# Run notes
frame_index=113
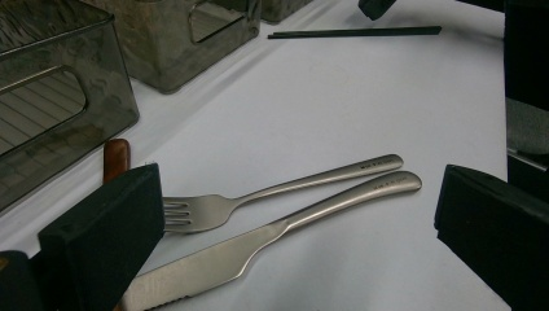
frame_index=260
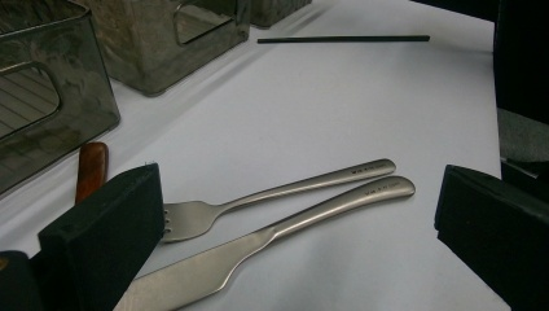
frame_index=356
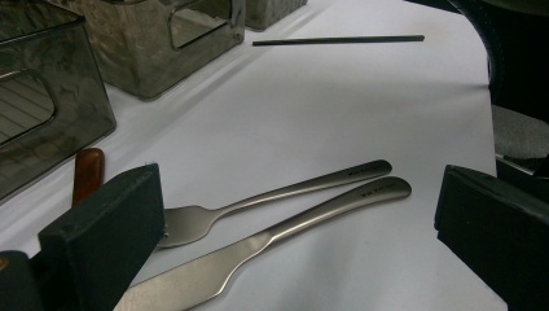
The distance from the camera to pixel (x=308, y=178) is 19.3cm.
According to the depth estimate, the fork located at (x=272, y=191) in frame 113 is 18.2cm from the camera.
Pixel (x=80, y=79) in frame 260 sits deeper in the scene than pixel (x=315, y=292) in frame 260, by 2.4cm.
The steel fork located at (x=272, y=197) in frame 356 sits 17.6cm from the camera.
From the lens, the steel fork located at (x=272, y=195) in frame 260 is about 17.5cm away.
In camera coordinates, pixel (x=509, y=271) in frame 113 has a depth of 6.6cm.
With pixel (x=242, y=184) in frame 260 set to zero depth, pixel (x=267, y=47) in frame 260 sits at 13.3cm.
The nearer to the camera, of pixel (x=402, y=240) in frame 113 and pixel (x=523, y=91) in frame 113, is pixel (x=402, y=240) in frame 113.
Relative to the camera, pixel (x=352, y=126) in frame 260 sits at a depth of 23.5cm.
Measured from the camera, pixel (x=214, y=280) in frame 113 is 14.3cm away.
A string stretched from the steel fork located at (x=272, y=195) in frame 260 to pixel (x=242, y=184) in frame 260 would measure 2.1cm.
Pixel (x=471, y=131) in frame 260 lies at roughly 24.9cm from the camera.
